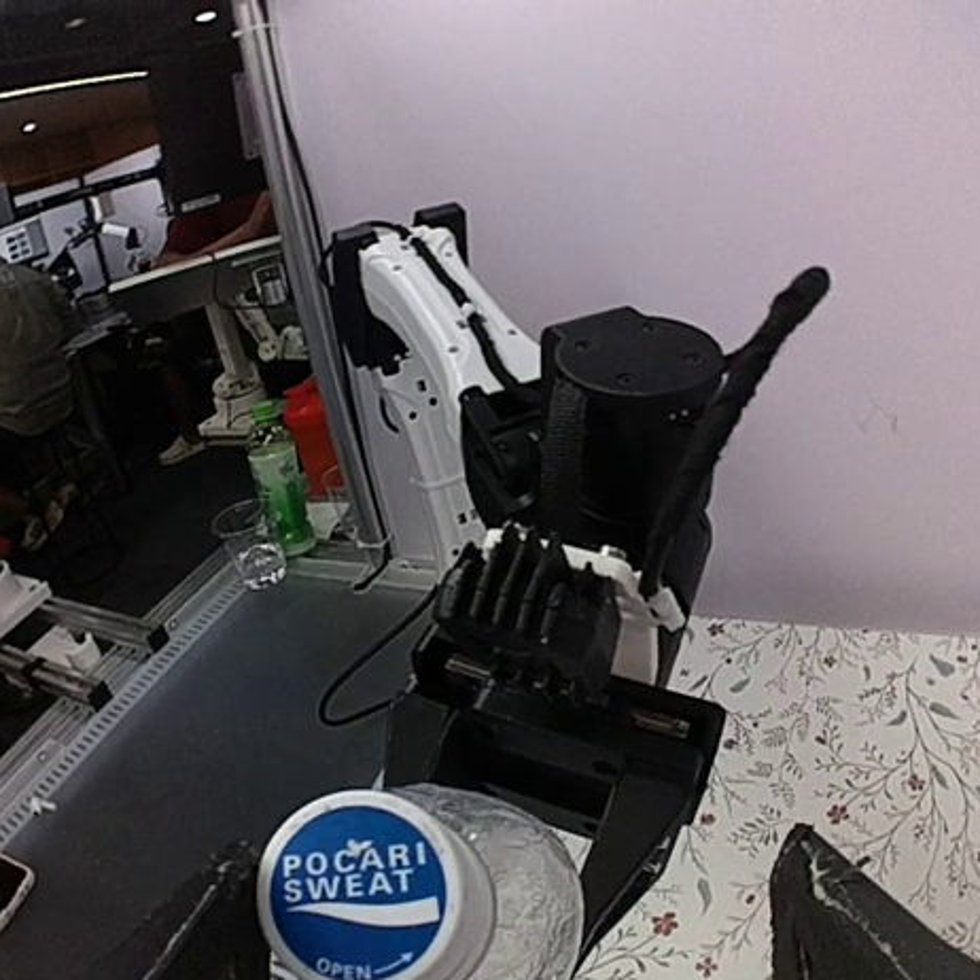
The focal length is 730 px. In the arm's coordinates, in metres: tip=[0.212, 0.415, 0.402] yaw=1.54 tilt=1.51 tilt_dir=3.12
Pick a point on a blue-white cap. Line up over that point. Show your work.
Blue-white cap: at (376, 902)
Where the gripper would land: (528, 908)
Gap right in the image ~ -0.018 m
Gap up in the image ~ -0.008 m
Image right, in the arm's axes = (cos(yaw), sin(yaw)) = (cos(1.54), sin(1.54)) = (0.031, 1.000)
Image up, in the arm's axes = (-sin(yaw), cos(yaw)) = (-1.000, 0.031)
Move = gap right * image right + gap up * image up = -0.018 * (0.031, 1.000) + (-0.008) * (-1.000, 0.031) = (0.007, -0.018) m
Target = tip + move = (0.212, 0.415) + (0.007, -0.018) = (0.219, 0.397) m
Distance to move = sqrt(0.007**2 + (-0.018)**2) = 0.019 m
Already lined up (within 0.02 m)? 0.019 < 0.02, so yes
